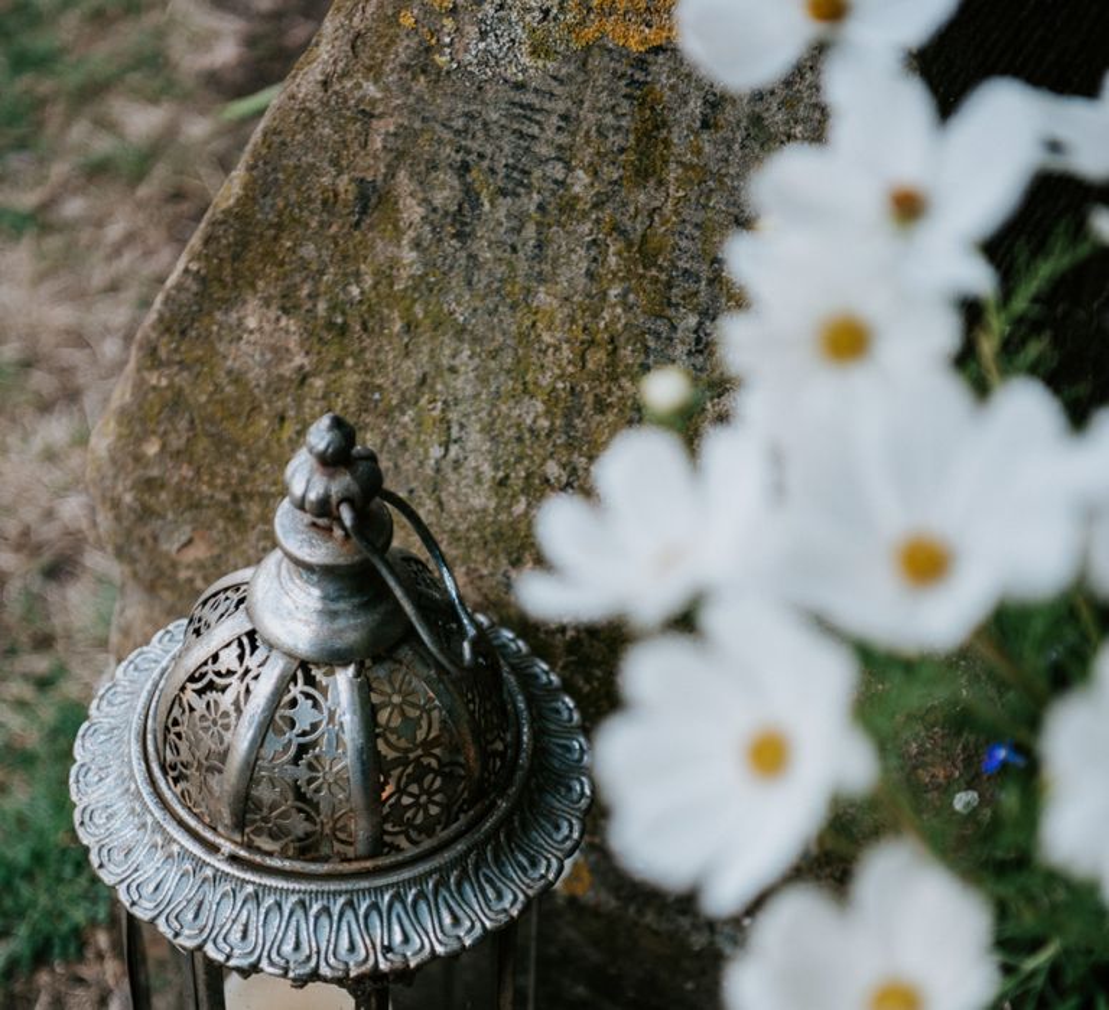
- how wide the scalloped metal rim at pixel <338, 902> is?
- Around 16.0 centimetres.
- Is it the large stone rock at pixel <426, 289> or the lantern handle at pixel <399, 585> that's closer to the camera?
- The lantern handle.
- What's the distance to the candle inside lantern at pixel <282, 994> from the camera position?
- Around 83.8 centimetres.
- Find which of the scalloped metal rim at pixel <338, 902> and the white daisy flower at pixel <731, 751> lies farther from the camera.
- The scalloped metal rim.
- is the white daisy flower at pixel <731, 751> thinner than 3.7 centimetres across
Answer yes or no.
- No.
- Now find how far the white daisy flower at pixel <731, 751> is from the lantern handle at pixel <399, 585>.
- Around 25.1 centimetres.
